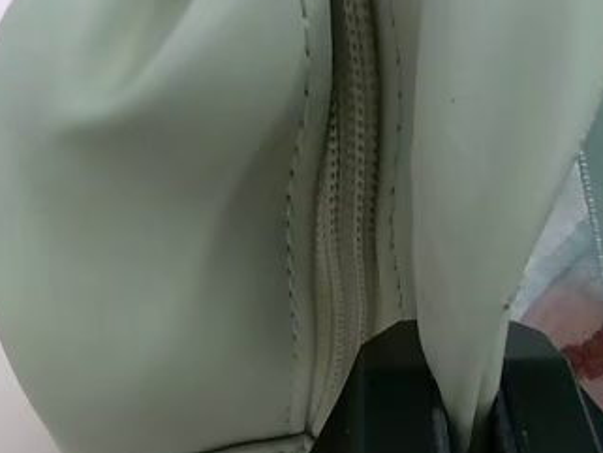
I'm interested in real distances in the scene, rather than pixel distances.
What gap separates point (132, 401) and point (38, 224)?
26 mm

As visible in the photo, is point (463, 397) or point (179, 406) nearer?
point (463, 397)

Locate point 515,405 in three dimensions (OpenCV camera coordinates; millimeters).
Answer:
(20, 16, 66)

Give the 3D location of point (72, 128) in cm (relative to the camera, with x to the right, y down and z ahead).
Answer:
(-2.6, -1.1, 9.0)

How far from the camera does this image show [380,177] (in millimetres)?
94

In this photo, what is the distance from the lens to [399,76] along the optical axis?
0.087m

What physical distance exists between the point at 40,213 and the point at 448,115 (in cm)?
5.3

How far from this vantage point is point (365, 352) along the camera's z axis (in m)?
0.076

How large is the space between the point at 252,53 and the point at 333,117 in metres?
0.013

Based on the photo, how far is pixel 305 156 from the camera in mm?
90

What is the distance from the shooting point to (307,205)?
0.308 ft

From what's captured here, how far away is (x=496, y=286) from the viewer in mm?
66

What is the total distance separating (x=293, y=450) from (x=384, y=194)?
0.041m

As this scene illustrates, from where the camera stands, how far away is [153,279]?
0.310ft

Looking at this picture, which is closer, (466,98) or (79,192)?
(466,98)

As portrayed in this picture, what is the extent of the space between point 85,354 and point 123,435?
0.046 ft

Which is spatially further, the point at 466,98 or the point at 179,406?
the point at 179,406

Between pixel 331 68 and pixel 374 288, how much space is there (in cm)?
3.1

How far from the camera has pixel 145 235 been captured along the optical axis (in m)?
0.093

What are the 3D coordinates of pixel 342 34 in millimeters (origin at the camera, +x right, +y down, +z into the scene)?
(5, -21, 86)

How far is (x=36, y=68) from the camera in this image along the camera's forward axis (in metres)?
0.093
